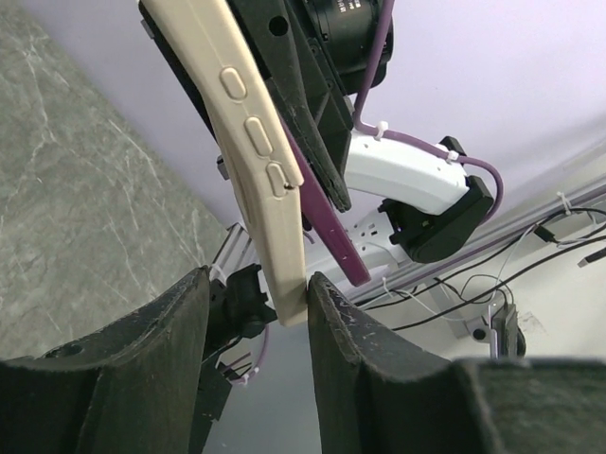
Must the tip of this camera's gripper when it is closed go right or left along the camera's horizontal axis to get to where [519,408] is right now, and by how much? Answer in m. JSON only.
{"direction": "right", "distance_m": 0.033}

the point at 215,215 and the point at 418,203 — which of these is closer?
the point at 418,203

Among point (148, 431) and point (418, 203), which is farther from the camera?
point (418, 203)

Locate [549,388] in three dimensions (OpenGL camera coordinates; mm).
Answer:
(20, -13, -34)

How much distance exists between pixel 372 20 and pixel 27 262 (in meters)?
0.456

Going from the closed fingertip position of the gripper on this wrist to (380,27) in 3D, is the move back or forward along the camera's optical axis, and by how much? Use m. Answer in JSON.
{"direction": "forward", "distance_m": 0.113}

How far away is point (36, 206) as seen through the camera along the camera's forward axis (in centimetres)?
50.7

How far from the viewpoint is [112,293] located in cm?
53.6

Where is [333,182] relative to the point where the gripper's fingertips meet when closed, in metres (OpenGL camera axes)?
(0.027, 0.035, -0.001)

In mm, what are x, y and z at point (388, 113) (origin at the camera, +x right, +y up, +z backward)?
(155, 206, -758)

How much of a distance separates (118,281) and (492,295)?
691 mm

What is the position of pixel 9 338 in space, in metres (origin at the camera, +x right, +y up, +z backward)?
(-0.309, -0.117, -0.405)

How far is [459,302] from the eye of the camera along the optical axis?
861mm

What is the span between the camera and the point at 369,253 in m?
0.503

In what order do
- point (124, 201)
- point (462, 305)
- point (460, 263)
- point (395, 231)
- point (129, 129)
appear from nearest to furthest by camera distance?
point (395, 231) < point (124, 201) < point (129, 129) < point (460, 263) < point (462, 305)

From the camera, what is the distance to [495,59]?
0.708 meters

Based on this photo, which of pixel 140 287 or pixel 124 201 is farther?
pixel 124 201

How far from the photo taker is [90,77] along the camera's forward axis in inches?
29.48

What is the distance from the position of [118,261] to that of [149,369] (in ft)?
1.814

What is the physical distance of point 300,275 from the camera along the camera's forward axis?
0.455ft

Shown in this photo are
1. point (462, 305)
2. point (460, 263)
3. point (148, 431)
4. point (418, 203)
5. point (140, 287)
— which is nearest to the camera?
point (148, 431)

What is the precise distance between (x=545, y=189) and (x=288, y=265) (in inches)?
33.09

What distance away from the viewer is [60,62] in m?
0.683

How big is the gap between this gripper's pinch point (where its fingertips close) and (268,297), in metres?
0.410

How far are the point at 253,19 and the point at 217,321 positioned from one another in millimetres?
491

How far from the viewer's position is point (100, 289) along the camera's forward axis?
20.67 inches
